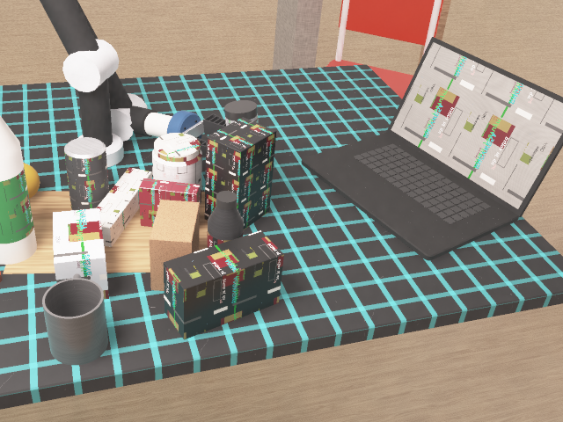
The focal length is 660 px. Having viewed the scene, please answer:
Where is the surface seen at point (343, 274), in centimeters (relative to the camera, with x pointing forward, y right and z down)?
(105.7, 9.9, 10.2)

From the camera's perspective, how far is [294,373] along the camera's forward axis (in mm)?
2082

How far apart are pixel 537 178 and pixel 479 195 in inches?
4.40

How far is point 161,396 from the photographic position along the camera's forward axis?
1.964 metres

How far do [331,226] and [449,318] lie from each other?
263mm

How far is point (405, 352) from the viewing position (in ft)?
7.193

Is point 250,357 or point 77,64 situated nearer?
point 250,357

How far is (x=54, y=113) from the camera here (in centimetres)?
141.2

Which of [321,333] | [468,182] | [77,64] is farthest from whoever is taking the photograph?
[468,182]

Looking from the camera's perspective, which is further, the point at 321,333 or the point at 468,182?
the point at 468,182

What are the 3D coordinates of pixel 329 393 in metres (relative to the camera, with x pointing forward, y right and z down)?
(2.028, 0.147, 0.558)

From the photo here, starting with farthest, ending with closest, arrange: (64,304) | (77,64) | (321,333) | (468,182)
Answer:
1. (468,182)
2. (77,64)
3. (321,333)
4. (64,304)

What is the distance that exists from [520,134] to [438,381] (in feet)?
3.671

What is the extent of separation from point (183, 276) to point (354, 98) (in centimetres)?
85.5

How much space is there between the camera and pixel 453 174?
1.317 m

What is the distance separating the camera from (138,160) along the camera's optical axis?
1.286 meters

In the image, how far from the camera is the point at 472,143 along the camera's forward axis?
4.227ft

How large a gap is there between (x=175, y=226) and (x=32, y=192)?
322mm

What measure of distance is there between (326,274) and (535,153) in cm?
45.9

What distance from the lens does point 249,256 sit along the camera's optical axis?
925 mm

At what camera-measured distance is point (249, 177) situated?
42.26 inches

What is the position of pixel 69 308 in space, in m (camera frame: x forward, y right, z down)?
(0.896, -0.288, 0.132)
